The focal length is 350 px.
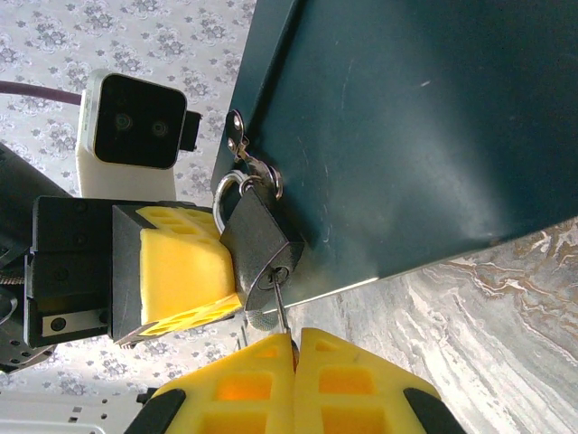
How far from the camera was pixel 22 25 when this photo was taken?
2.004 ft

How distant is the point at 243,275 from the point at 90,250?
0.09m

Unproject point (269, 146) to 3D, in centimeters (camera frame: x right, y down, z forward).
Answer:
(-0.7, -2.4, 12.1)

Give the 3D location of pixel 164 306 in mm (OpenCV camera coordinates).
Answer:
(-44, 32, 124)

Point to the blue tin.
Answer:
(406, 136)

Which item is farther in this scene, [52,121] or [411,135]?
[52,121]

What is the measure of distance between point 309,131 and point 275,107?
0.068 ft

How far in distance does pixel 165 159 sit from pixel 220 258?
9.0 cm

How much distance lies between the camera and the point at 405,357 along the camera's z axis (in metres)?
0.23

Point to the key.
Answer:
[282,306]

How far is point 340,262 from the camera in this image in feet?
0.31

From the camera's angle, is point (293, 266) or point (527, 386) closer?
point (293, 266)

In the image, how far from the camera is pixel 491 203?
0.05 meters

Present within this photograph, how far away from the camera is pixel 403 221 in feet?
0.23

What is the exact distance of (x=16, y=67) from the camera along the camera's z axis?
61.4 cm

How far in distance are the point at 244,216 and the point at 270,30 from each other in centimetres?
5.7

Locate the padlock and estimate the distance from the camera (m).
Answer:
(262,242), 0.111 m

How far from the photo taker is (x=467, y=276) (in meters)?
0.20

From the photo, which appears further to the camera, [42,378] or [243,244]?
[42,378]

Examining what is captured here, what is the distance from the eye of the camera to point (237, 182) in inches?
5.25
